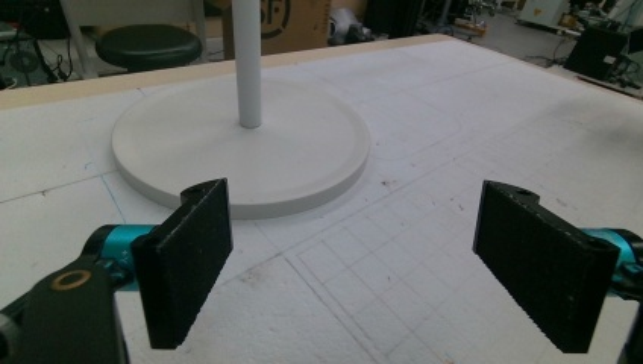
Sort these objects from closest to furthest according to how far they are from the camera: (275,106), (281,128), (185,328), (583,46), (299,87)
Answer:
1. (185,328)
2. (281,128)
3. (275,106)
4. (299,87)
5. (583,46)

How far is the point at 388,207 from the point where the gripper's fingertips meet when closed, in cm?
13.2

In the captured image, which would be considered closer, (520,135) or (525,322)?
(525,322)

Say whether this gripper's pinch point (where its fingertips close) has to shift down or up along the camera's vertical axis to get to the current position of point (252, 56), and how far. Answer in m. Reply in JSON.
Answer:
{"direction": "up", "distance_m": 0.101}

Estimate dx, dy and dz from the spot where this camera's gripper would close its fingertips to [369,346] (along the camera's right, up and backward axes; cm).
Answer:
(1.3, -7.1, -4.2)

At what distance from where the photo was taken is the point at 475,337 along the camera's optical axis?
166 mm

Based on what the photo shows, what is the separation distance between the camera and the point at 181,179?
22.0 centimetres

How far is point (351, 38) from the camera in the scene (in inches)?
98.05

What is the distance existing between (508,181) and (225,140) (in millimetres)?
243

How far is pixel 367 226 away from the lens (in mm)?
221

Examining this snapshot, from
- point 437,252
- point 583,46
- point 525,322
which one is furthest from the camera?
point 583,46

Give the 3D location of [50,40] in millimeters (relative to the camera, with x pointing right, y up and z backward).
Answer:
(-1505, 789, -1815)

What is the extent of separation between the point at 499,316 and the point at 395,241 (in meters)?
0.070

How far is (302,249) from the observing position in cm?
19.8

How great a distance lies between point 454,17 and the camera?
342.5 centimetres

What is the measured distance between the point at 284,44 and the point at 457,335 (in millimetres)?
1666

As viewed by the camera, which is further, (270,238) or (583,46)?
(583,46)

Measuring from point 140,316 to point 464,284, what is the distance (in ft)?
0.565

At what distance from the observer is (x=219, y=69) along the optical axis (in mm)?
418

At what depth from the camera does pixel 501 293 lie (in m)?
0.189

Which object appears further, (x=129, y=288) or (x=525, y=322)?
(x=525, y=322)

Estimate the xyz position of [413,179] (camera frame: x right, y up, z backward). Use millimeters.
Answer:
(75, 2, -271)

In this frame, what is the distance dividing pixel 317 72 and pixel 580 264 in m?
0.422

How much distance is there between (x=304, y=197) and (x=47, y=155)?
0.636ft

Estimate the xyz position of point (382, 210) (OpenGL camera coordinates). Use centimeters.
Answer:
(4.4, -2.0, -23.5)

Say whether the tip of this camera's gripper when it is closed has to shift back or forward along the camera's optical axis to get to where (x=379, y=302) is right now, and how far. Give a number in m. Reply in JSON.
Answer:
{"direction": "forward", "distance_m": 0.062}

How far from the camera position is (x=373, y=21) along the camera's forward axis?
2571 millimetres
